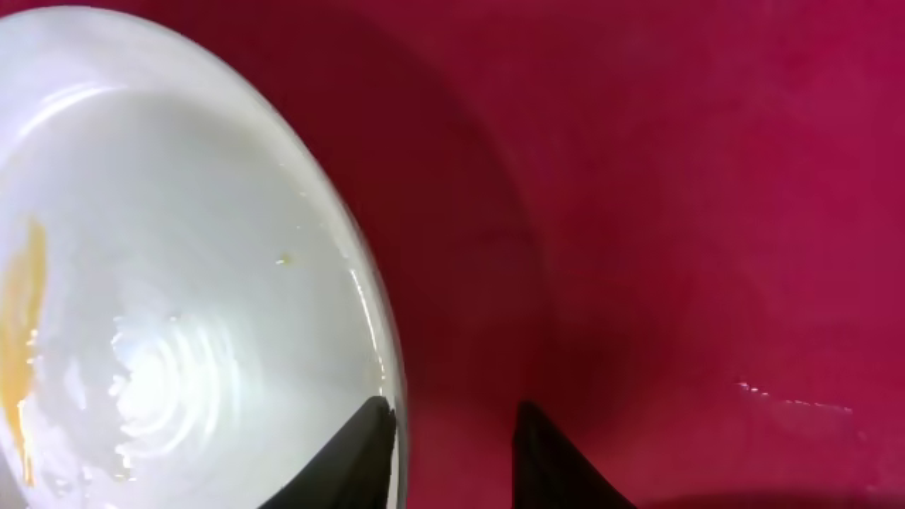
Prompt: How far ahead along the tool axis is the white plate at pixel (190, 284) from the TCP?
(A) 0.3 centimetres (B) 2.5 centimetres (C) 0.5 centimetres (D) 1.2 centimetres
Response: B

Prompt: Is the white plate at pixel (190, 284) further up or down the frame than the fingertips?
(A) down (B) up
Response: B

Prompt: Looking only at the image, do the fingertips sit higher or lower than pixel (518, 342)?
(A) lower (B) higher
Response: A

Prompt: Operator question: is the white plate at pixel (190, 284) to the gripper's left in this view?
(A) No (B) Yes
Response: B

